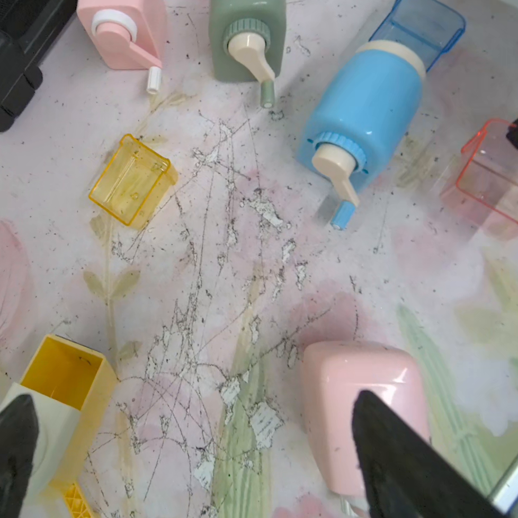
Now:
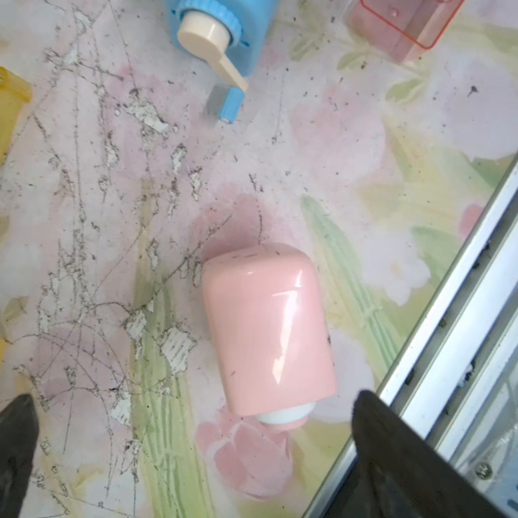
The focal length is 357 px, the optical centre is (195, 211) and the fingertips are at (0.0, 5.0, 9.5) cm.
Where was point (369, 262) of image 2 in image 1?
[464, 383]
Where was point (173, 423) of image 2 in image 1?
[251, 500]
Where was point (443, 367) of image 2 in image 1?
out of view
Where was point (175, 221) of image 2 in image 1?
[278, 303]
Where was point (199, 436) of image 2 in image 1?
out of view
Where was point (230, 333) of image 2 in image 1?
[336, 410]
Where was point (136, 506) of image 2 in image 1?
out of view
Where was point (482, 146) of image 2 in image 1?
out of view
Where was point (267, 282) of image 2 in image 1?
[375, 371]
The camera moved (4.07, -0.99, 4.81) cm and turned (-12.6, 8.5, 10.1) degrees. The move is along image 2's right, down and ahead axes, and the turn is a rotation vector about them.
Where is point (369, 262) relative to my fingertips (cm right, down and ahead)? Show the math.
Same point in image 1: (464, 383)
Lens distortion: small
With the camera's turn undone = (464, 383) rotated by (12.6, -8.5, -10.1) degrees = (391, 247)
Shift in x = 391 - 369 = 22 px
Pixels from centre = 391 - 195 = 196 px
Depth = (focal length · move right - pixels from centre · move ahead) / shift = (357 · 4.07 - 196 · 4.81) / 22 = (1452.99 - 942.76) / 22 = 510.23 / 22 = 23.2 cm
Right of the camera ≈ 11.4 cm
Down from the camera ≈ 3.1 cm
From the fingertips = (right, down, depth) - fingertips = (11.4, 3.1, 23.2) - (0.0, 5.0, 9.5) = (11.4, -1.9, 13.7) cm
Between the fingers? no
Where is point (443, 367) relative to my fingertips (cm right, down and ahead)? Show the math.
Same point in image 1: out of view, so can't triangulate
Estimated depth ≈ 23.5 cm
Right of the camera ≈ 16.4 cm
Down from the camera ≈ 9.6 cm
From the fingertips = (right, down, depth) - fingertips = (16.4, 9.6, 23.5) - (0.0, 5.0, 9.5) = (16.4, 4.6, 14.0) cm
Between the fingers? no
